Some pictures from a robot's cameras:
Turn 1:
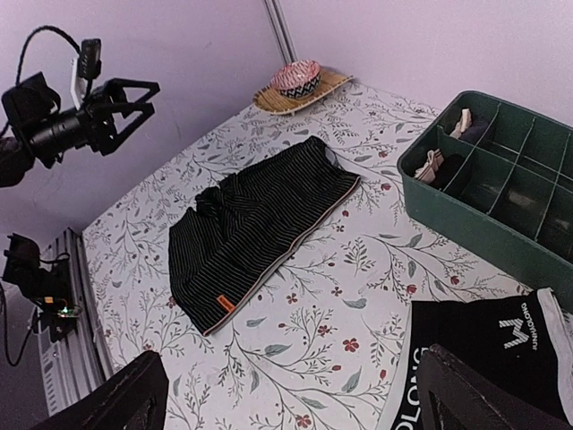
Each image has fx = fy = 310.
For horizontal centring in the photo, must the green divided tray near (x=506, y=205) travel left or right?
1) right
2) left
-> 2
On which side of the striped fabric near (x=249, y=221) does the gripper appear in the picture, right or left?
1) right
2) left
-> 1
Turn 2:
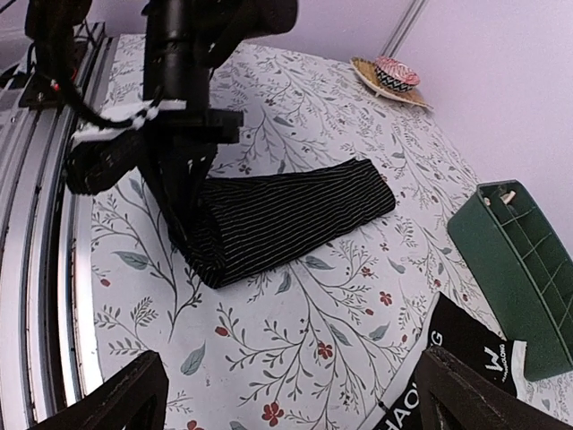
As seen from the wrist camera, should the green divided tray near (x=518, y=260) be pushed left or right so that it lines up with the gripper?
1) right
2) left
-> 2
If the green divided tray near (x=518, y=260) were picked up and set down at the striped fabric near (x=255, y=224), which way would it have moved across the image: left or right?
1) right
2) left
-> 2
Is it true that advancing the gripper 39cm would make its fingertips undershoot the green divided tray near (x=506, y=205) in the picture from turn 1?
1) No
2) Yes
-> 1
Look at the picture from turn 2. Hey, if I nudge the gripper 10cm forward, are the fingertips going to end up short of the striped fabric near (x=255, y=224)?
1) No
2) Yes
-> 2
